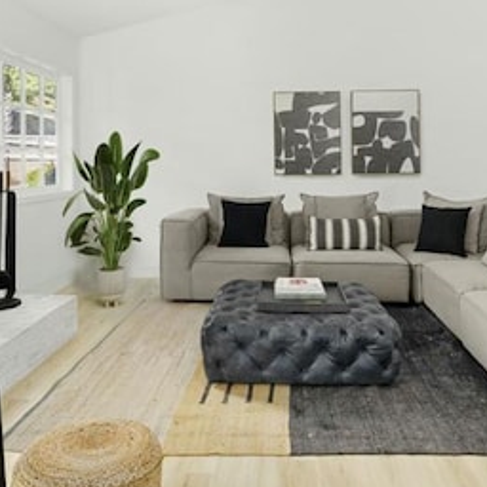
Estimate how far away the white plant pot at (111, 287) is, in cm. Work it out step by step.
Opposite edges: (110, 269), (110, 307)
Physical size ≈ 30.8 cm
Apparent size = 307 - 269 = 38 px
Focal length ≈ 520 px
Depth = focal length * physical size / apparent size = 520 * 30.8 / 38 = 421.5 cm
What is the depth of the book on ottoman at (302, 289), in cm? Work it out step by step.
Opposite edges: (273, 288), (325, 288)
Physical size ≈ 29.6 cm
Apparent size = 325 - 273 = 52 px
Depth = focal length * physical size / apparent size = 520 * 29.6 / 52 = 296.0 cm
